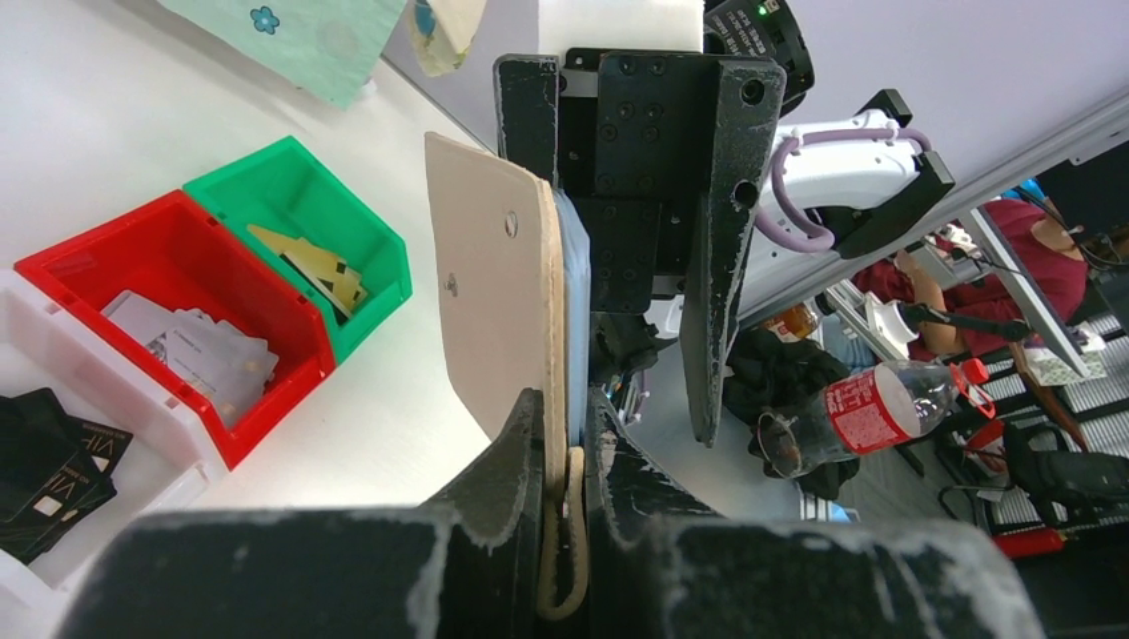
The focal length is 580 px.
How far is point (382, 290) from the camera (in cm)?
55.4
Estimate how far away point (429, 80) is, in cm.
82.0
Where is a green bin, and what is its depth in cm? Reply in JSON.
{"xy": [276, 192], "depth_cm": 54.9}
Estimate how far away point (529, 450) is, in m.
0.097
